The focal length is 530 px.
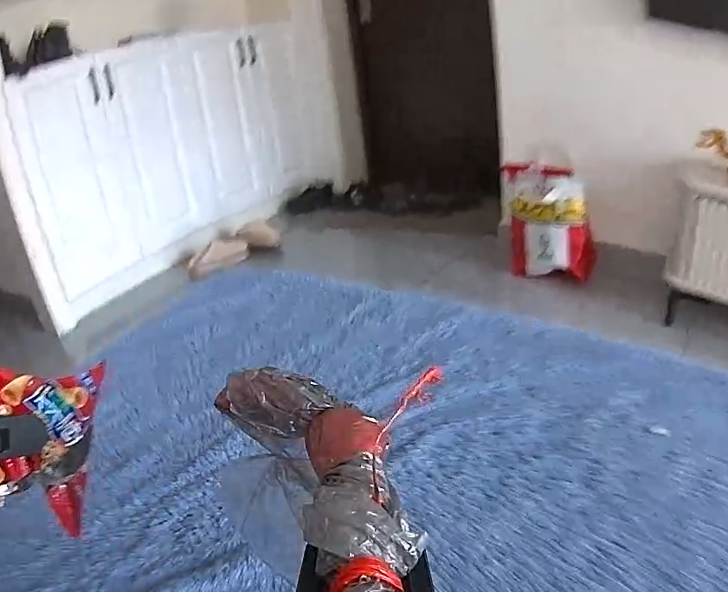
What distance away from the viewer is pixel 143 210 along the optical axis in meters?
1.884

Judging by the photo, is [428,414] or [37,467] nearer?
[37,467]

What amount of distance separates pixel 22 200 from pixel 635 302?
1.875 m

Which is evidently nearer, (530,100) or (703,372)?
(703,372)

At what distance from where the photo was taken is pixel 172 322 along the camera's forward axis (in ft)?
1.606

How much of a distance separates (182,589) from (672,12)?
1.545 meters

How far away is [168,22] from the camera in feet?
6.636

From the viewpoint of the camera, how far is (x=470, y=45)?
2.120 meters

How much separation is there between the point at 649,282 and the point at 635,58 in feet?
2.136

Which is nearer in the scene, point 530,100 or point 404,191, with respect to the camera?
point 530,100

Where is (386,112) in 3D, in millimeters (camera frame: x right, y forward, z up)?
(107, 2530, 912)

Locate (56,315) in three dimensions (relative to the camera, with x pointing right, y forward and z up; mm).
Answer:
(-1061, 1647, -14)

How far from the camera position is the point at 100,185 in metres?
1.712

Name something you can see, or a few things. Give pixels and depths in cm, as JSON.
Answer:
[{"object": "red snack wrapper", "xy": [70, 401], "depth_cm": 20.2}, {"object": "rug", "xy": [613, 483], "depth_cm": 24.9}]

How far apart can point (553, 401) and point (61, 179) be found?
1.765m

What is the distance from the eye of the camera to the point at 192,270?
1913 mm

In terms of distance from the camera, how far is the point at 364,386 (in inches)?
13.97

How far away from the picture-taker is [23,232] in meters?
1.498
